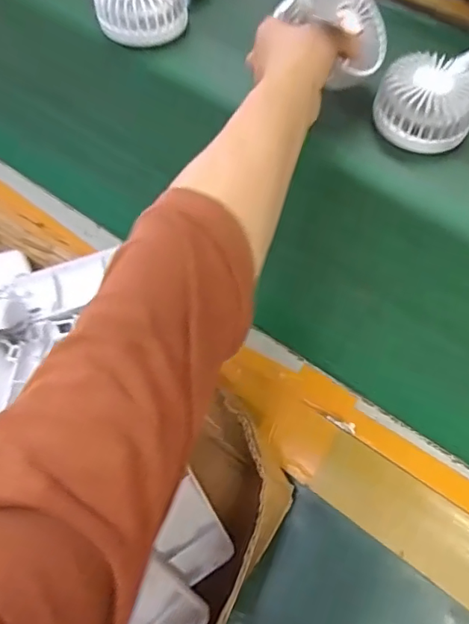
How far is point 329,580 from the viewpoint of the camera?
30.2 cm

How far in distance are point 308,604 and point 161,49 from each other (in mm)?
544

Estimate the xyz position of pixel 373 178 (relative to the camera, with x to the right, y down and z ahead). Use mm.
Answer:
(120, -114, 422)

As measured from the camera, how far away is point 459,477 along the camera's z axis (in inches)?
12.02

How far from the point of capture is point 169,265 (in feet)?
0.79

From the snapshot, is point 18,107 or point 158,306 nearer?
point 158,306

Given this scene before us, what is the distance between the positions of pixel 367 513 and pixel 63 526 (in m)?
0.20

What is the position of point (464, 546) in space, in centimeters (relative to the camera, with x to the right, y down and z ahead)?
(13.9, 14.0, 28.8)

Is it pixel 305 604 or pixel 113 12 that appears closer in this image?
pixel 305 604

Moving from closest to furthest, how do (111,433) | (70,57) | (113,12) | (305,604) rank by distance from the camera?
1. (111,433)
2. (305,604)
3. (113,12)
4. (70,57)

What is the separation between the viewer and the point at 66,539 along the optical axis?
0.580 ft

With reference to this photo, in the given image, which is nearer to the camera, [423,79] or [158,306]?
[158,306]

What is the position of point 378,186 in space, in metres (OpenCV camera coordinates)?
(0.124, -0.107, 0.418)

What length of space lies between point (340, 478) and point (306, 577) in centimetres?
6.0

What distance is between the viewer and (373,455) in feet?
1.05

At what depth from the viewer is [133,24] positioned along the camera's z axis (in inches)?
20.50

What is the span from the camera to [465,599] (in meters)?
0.28

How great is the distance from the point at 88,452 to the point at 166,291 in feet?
0.26

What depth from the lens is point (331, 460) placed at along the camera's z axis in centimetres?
32.4

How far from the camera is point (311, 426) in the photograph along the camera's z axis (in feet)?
1.09

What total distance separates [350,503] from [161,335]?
0.572ft

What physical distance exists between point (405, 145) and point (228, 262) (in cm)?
25.5

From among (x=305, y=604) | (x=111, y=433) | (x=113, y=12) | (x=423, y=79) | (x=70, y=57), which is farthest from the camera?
(x=70, y=57)
